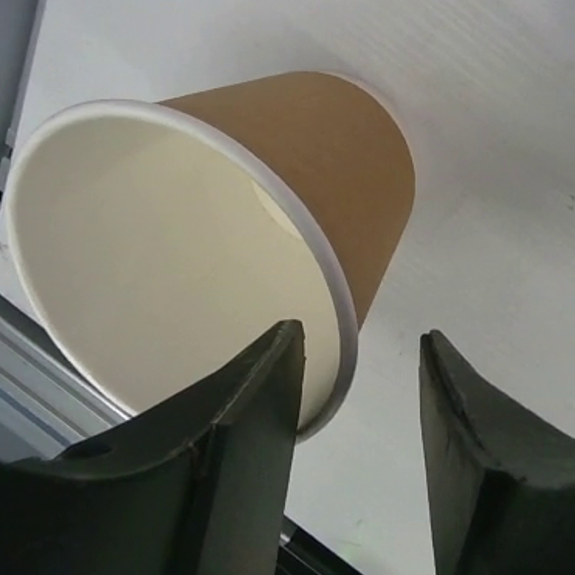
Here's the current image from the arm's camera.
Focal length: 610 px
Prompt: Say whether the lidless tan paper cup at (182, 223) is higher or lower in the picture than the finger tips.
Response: higher

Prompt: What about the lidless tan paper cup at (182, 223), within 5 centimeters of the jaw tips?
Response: no

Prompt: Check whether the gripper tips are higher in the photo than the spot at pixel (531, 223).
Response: no

